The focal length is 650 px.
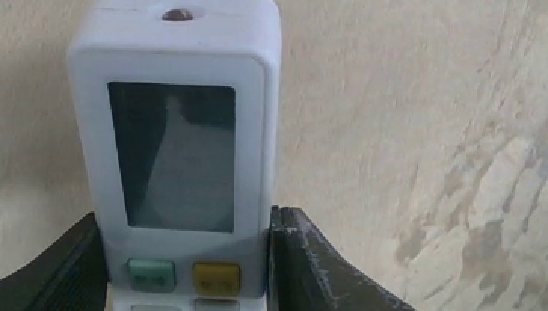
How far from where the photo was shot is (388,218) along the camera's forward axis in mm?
248

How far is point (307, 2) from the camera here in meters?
0.19

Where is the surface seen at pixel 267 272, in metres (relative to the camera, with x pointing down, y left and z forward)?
(0.025, 0.002, 0.142)

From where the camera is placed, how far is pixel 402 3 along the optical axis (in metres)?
0.21

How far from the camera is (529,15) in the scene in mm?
253

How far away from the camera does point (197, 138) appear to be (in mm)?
114

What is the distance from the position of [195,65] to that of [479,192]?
0.20 meters

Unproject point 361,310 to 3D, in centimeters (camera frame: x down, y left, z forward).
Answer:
(2.1, -1.2, 9.0)

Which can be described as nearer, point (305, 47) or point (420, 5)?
point (305, 47)

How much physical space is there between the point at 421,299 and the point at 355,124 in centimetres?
9.6

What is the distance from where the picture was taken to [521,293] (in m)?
0.32

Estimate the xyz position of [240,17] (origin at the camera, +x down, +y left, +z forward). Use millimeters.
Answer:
(-23, 6, 108)

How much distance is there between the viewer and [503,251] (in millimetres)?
300

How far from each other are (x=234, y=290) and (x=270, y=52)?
60 millimetres

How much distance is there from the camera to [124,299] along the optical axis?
0.482 ft

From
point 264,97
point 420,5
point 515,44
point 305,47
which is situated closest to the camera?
point 264,97

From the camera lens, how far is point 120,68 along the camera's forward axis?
4.09 inches

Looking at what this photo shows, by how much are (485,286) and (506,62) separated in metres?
0.10

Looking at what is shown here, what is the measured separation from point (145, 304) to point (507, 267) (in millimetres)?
210

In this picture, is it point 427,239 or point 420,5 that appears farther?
point 427,239

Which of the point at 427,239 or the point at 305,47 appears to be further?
the point at 427,239

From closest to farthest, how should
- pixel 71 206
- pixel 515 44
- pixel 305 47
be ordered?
1. pixel 71 206
2. pixel 305 47
3. pixel 515 44
